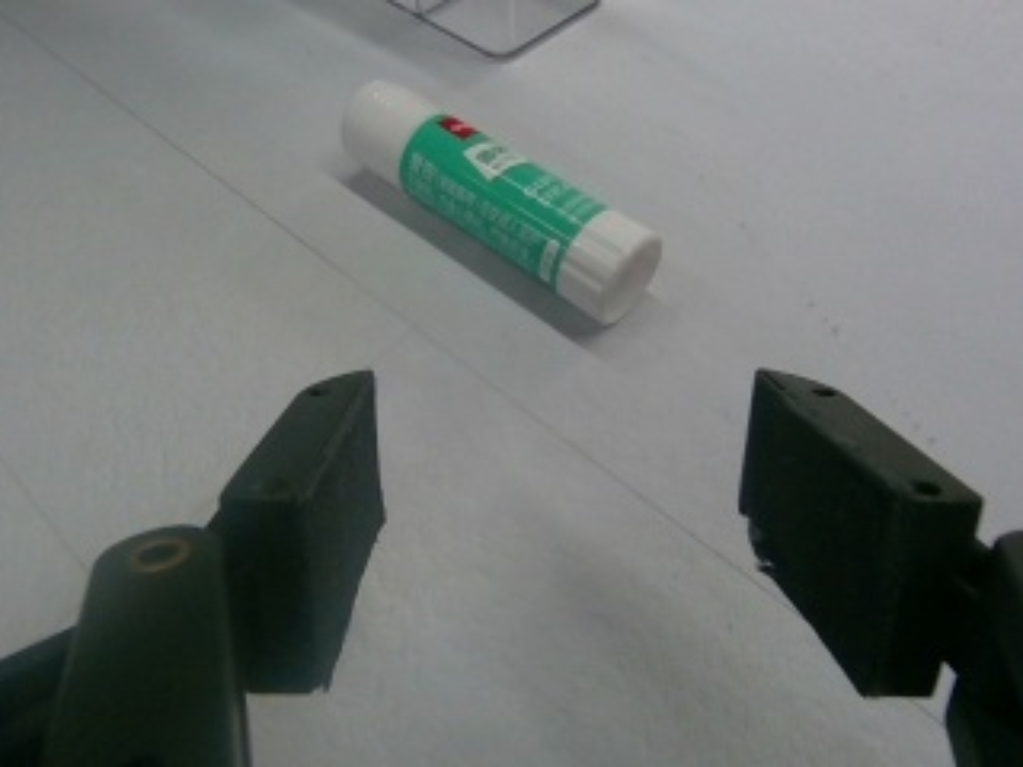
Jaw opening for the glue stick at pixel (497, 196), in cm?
Around 2.4 cm across.
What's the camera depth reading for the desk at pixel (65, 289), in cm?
Looks like 19.2 cm.
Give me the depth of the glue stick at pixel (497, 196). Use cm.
17.5 cm or so.
